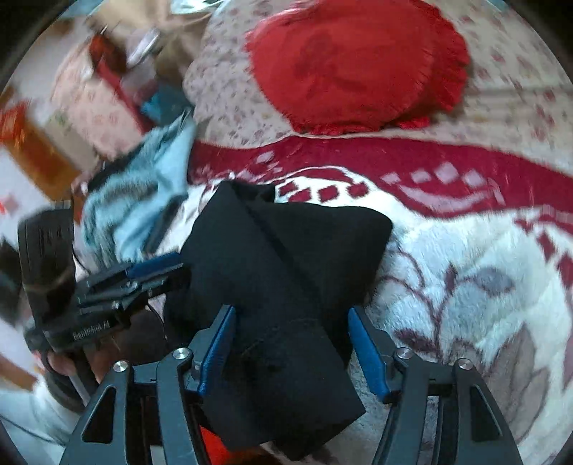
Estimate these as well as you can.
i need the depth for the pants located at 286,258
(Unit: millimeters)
140 millimeters

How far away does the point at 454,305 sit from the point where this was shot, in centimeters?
10.4 centimeters

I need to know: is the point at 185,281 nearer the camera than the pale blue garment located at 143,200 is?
yes

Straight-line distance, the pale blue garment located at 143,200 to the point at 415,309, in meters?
0.587 meters

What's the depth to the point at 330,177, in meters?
0.229 meters

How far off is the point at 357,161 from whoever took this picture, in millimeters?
227 millimeters

